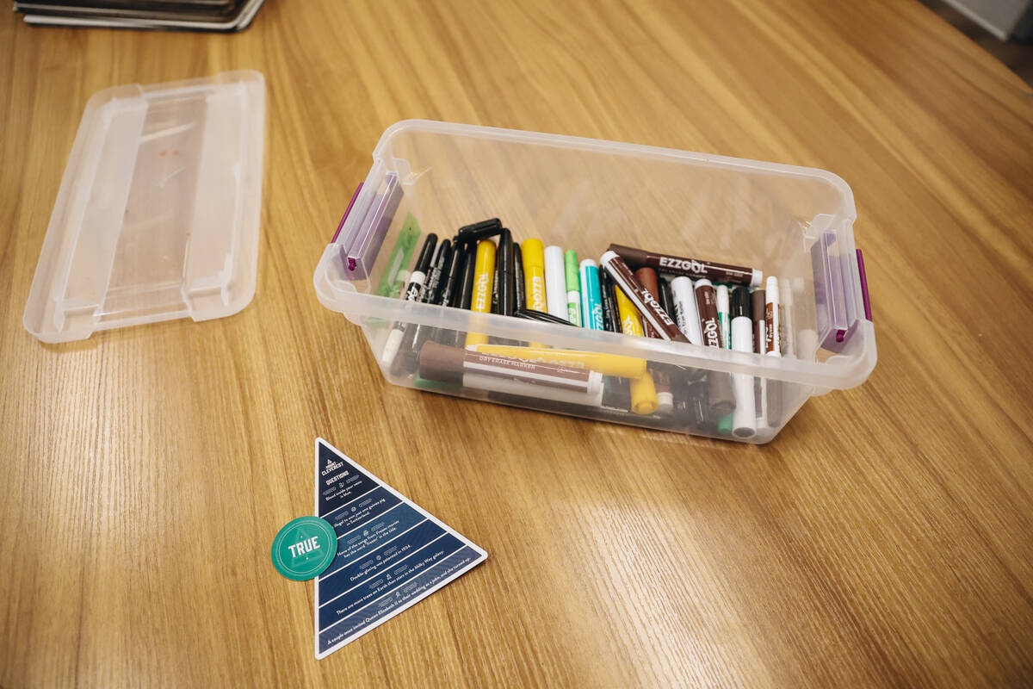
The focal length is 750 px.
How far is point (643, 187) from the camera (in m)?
0.55
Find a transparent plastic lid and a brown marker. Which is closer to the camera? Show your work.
Transparent plastic lid: at (155, 210), depth ≈ 60.3 cm
Brown marker: at (690, 267), depth ≈ 53.7 cm
Compare the depths: 53.7 < 60.3
Closer to the camera: brown marker
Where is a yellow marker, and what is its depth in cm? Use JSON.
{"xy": [572, 359], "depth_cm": 45.4}
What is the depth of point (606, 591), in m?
0.42
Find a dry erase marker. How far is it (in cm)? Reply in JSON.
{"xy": [510, 375], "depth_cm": 46.3}
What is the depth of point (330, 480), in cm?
46.0
